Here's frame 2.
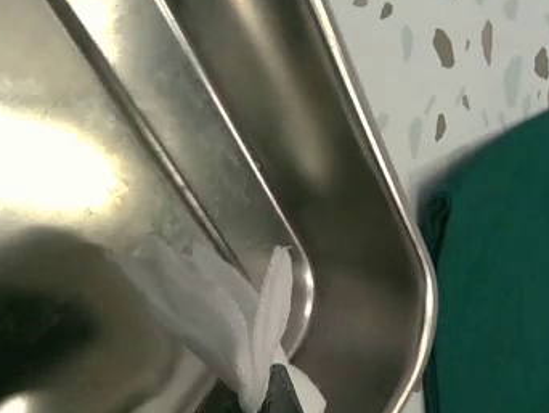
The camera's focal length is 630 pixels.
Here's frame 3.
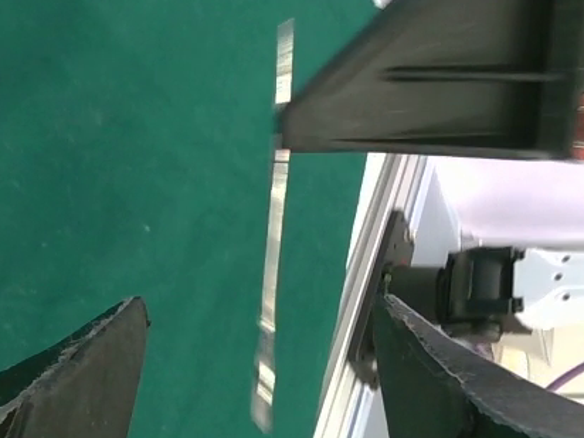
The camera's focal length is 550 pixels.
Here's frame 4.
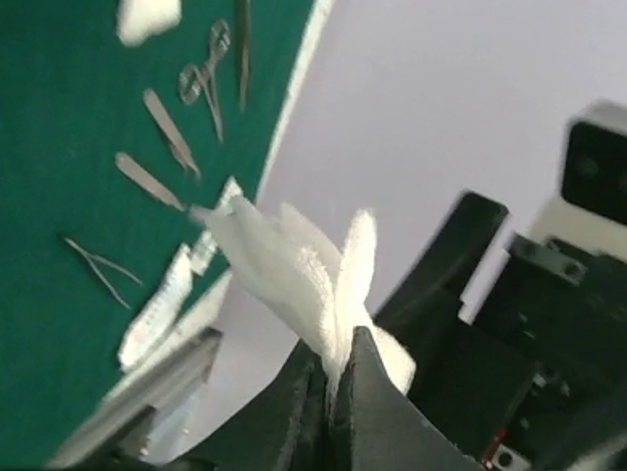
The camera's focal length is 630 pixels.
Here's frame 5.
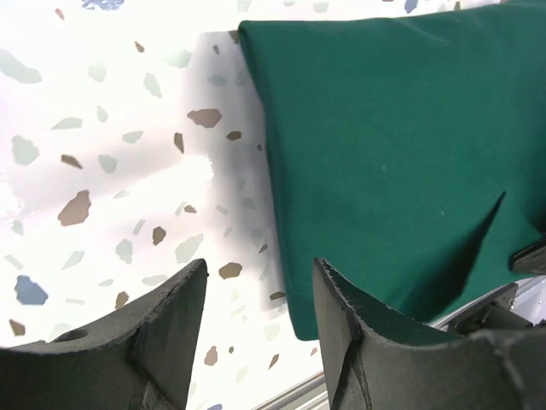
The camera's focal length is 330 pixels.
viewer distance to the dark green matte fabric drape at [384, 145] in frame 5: 21.5 cm
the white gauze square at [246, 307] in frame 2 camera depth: 13.8 cm
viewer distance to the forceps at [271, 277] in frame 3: 40.5 cm
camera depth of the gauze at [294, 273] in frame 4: 13.7 cm
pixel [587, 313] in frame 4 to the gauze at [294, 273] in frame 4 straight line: 14.6 cm
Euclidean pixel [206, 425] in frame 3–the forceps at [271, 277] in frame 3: 11.4 cm
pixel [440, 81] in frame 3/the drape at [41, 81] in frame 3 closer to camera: Pixel [440, 81] in frame 3
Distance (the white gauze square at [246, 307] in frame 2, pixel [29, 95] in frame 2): 6.6 cm
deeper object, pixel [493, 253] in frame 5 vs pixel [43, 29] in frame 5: Pixel [493, 253] in frame 5
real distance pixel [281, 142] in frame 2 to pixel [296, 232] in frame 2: 3.5 cm
